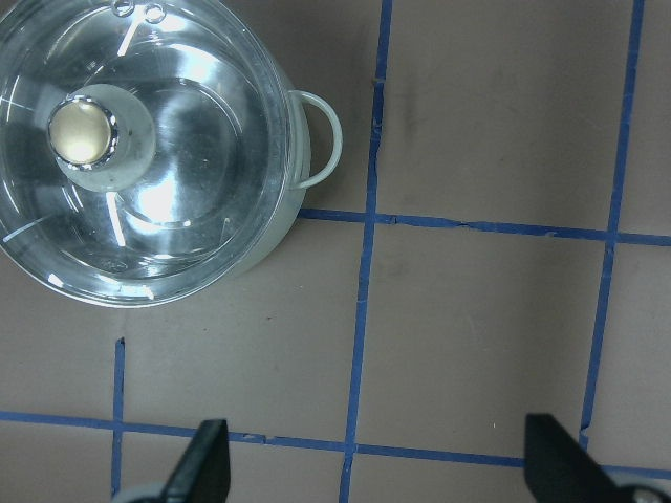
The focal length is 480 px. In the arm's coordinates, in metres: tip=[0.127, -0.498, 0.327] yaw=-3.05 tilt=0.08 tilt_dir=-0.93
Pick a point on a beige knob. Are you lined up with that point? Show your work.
Beige knob: at (80, 128)
Spot straight below the gripper: (365, 301)
Offset right in the image ≈ -0.171 m
Offset up in the image ≈ 0.131 m
Image right, in the arm's axes = (cos(yaw), sin(yaw)) = (cos(-3.05), sin(-3.05)) = (-0.996, -0.091)
Image up, in the arm's axes = (-sin(yaw), cos(yaw)) = (0.091, -0.996)
Move = offset right × image right + offset up × image up = -0.171 × (-0.996, -0.091) + 0.131 × (0.091, -0.996) = (0.182, -0.115) m
New position = tip + move = (0.127, -0.498) + (0.182, -0.115) = (0.309, -0.613) m
Length of the move = √(0.182² + (-0.115)²) = 0.215 m
Lined up (within 0.02 m)? 0.215 ≥ 0.02, so no
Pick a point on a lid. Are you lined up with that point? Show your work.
Lid: at (145, 146)
Spot straight below the gripper: (365, 301)
Offset right in the image ≈ -0.143 m
Offset up in the image ≈ 0.126 m
Image right, in the arm's axes = (cos(yaw), sin(yaw)) = (cos(-3.05), sin(-3.05)) = (-0.996, -0.091)
Image up, in the arm's axes = (-sin(yaw), cos(yaw)) = (0.091, -0.996)
Move = offset right × image right + offset up × image up = -0.143 × (-0.996, -0.091) + 0.126 × (0.091, -0.996) = (0.154, -0.112) m
New position = tip + move = (0.127, -0.498) + (0.154, -0.112) = (0.281, -0.610) m
Length of the move = √(0.154² + (-0.112)²) = 0.190 m
Lined up (within 0.02 m)? 0.190 ≥ 0.02, so no
